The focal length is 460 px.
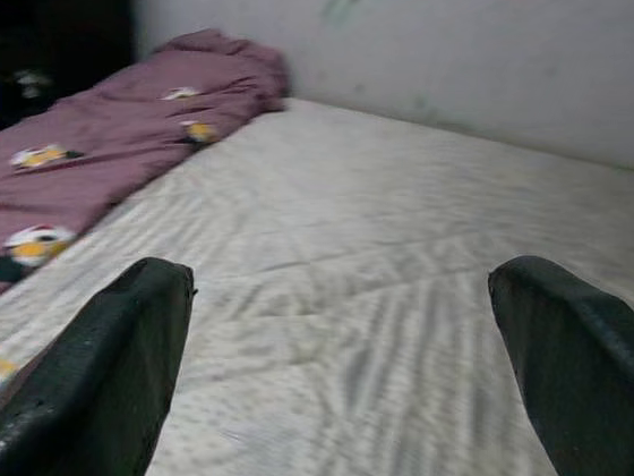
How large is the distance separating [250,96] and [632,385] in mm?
1238

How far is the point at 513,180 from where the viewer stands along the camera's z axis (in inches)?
41.46

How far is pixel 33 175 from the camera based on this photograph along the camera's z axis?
84.1 centimetres

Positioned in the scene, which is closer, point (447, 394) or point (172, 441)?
point (172, 441)

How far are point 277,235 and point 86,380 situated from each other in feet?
2.365

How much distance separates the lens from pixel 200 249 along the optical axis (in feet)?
2.375

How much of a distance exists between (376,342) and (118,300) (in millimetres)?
549

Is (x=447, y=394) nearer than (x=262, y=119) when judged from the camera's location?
Yes

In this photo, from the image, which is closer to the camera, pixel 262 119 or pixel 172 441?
pixel 172 441

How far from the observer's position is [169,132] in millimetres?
1004

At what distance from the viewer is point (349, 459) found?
1.506 ft

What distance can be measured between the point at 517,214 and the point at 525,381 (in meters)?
0.909

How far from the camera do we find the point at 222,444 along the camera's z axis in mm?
458

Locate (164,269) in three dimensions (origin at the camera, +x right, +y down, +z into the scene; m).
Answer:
(-0.031, 0.006, 0.092)

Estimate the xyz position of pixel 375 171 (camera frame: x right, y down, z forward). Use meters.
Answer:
(0.128, -0.145, 1.019)

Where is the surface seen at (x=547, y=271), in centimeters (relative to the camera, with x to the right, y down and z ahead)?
(4.4, 0.6, 8.9)

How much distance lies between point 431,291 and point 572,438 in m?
0.636

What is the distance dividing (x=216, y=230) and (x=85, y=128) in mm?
454

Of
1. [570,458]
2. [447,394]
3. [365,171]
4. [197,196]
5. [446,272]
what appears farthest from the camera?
[365,171]

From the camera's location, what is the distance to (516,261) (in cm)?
9.8

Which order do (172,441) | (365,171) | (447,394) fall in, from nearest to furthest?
(172,441) < (447,394) < (365,171)

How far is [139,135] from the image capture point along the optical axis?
38.68 inches

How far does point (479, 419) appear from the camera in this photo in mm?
516
